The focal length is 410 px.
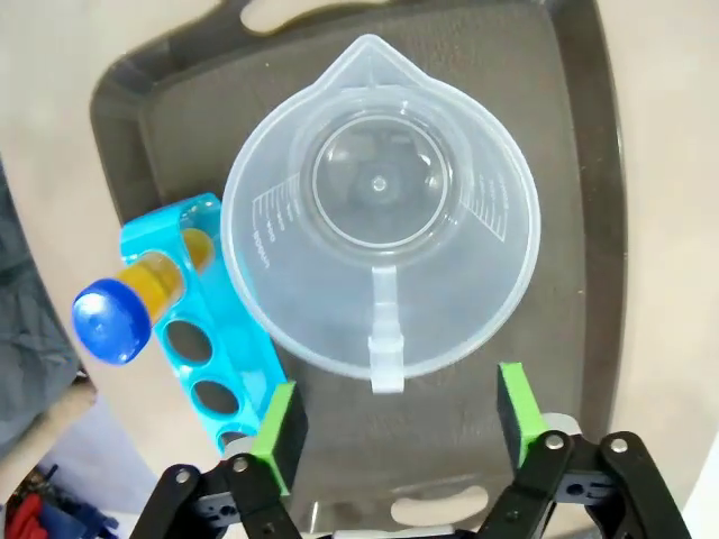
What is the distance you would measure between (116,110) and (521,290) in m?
0.23

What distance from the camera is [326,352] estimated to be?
13.5cm

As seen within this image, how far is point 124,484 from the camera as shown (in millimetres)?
1750

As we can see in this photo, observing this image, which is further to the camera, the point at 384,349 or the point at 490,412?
the point at 490,412

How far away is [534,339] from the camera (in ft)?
0.84

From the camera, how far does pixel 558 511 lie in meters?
0.34

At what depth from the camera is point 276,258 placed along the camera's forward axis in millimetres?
151

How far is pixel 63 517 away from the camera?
1.66 metres

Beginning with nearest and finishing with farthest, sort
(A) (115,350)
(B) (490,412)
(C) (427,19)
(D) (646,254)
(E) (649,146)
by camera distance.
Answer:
(A) (115,350) → (C) (427,19) → (E) (649,146) → (D) (646,254) → (B) (490,412)

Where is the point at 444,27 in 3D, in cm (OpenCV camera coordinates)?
(4.5, -13.3, 18.8)

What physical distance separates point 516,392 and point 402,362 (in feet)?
0.13

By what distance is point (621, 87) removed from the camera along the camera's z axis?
196 millimetres

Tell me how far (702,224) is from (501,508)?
28.2cm

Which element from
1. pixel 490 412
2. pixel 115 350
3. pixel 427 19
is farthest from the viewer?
pixel 490 412

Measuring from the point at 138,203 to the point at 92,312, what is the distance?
10.3 cm

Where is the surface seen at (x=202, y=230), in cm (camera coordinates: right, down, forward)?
(-8.3, -2.4, 20.3)

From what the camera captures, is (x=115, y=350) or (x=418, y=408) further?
(x=418, y=408)

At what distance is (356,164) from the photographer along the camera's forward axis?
0.712 feet

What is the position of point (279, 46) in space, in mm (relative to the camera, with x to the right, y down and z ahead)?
(-44, -124, 194)

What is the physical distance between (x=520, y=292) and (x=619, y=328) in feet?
0.52

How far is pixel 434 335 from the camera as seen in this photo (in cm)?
14.3

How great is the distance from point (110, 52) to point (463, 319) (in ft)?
0.84

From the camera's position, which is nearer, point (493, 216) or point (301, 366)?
point (493, 216)
